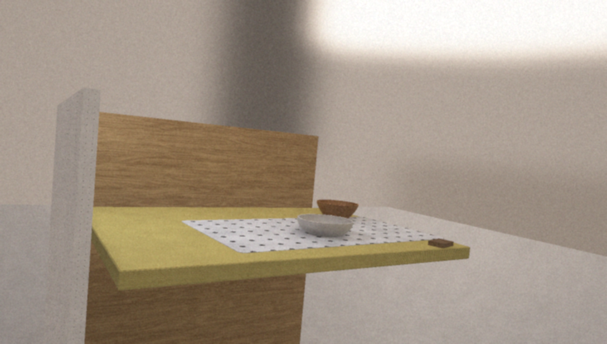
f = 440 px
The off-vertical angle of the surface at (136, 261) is 90°.
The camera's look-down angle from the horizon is 3°.
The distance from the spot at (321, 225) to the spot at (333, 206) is 27 centimeters.
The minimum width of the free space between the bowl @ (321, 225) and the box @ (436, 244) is 17 centimeters.
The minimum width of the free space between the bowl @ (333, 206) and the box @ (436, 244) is 27 centimeters.
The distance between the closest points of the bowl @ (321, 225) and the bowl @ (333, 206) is 14 centimeters.
